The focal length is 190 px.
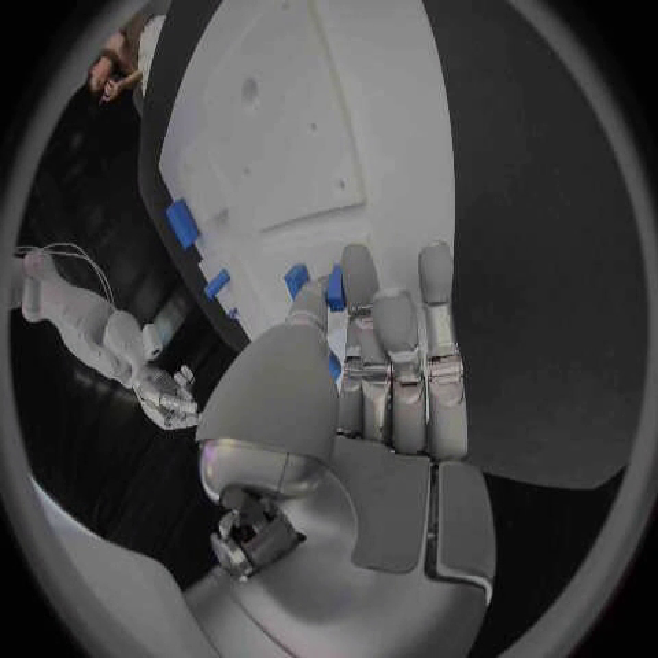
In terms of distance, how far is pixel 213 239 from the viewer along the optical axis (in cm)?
21.9

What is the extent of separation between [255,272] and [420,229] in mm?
182

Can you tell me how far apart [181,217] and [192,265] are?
20.9 centimetres

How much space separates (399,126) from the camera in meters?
0.06

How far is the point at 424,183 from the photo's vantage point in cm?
7.5

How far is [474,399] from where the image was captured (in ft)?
0.48

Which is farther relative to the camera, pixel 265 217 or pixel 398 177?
pixel 265 217

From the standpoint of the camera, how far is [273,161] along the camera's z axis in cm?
10.1

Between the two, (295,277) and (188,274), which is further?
(188,274)

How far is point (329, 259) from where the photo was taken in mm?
129

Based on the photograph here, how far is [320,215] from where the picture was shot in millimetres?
119

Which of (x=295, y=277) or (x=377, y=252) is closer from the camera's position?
(x=377, y=252)

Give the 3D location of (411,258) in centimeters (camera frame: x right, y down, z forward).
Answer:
(4.9, -3.4, 10.4)

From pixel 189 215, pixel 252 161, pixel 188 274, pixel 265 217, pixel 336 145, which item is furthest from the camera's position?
pixel 188 274

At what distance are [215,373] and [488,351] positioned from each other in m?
1.38

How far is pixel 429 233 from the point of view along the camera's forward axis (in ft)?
0.29

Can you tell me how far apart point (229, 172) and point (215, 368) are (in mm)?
1291

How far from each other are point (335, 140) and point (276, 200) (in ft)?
0.20

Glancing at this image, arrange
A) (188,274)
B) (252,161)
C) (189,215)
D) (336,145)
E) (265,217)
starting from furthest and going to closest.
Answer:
(188,274), (189,215), (265,217), (252,161), (336,145)

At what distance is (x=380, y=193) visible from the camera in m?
0.09

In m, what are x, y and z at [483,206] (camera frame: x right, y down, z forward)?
(0.073, -0.047, 0.064)

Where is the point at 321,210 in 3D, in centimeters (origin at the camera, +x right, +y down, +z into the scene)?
(-0.6, -6.0, 10.8)

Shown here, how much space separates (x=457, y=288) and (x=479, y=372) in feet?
0.23
